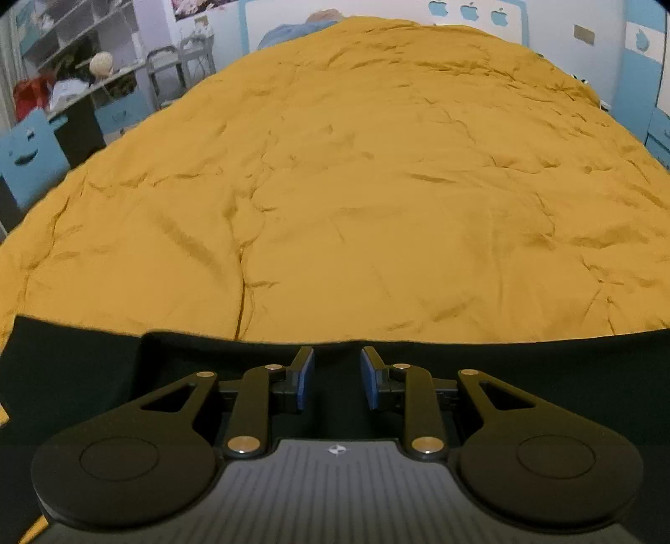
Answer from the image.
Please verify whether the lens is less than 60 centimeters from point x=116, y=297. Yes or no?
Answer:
Yes
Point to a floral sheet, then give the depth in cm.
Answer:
Not in view
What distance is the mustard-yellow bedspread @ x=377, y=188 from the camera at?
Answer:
37.3 centimeters
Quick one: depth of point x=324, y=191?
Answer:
37.7 centimeters
